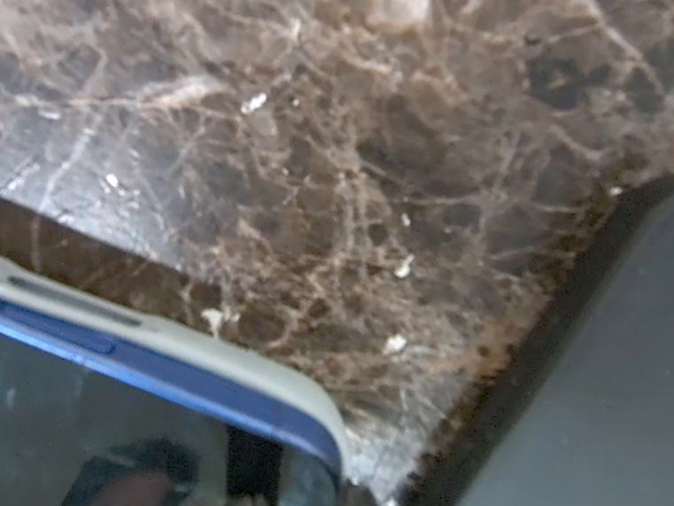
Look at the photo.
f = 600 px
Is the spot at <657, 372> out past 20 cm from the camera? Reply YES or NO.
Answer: NO
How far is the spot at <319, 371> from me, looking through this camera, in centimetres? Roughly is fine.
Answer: 11 cm
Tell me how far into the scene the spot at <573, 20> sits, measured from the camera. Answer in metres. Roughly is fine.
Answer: 0.09 m
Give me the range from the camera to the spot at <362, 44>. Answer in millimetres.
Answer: 91 mm
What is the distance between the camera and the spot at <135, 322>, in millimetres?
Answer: 98 mm
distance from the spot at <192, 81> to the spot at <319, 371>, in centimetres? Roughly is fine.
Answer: 5 cm
